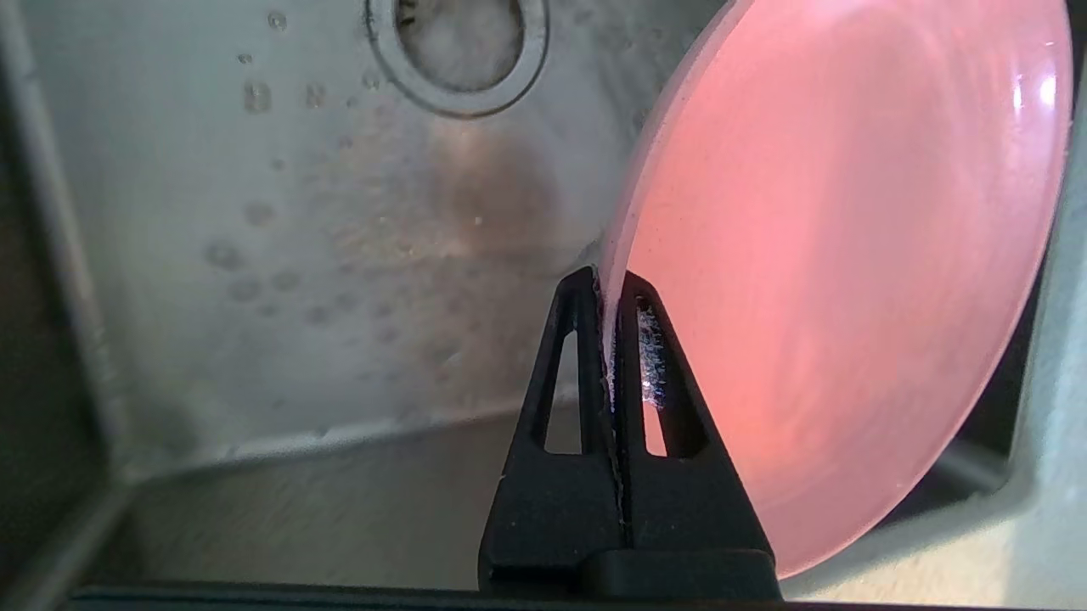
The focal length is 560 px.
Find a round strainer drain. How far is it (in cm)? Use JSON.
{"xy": [459, 49], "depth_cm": 33.5}
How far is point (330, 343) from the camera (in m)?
0.35
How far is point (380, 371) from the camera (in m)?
0.36
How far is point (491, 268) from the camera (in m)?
0.38
